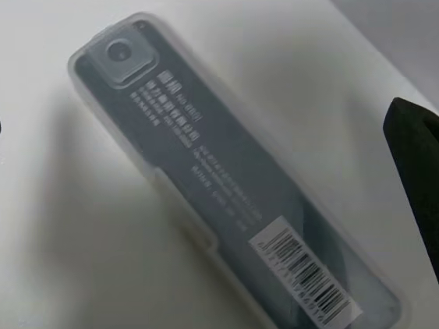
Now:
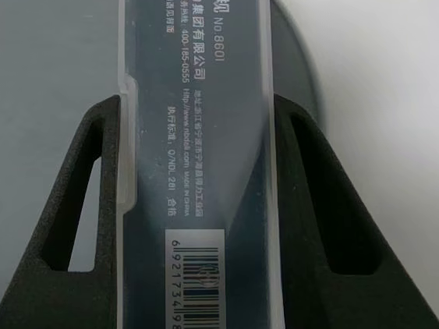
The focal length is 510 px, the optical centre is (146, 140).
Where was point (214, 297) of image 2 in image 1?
moved
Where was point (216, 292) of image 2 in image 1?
moved
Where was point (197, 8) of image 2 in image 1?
moved
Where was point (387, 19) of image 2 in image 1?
out of view
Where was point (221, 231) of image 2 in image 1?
moved
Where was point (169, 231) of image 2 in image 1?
moved
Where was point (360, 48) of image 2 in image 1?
out of view
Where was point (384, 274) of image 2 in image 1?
on the gripper
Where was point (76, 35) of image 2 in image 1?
out of view
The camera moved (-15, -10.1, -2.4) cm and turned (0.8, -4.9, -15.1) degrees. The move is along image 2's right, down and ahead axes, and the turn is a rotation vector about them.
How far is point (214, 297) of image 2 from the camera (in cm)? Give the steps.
In image 1: it moved, so can't triangulate
Depth by eye ≈ 11.6 cm
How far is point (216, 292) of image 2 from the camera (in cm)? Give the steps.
In image 1: it moved, so can't triangulate
Depth by eye ≈ 11.6 cm
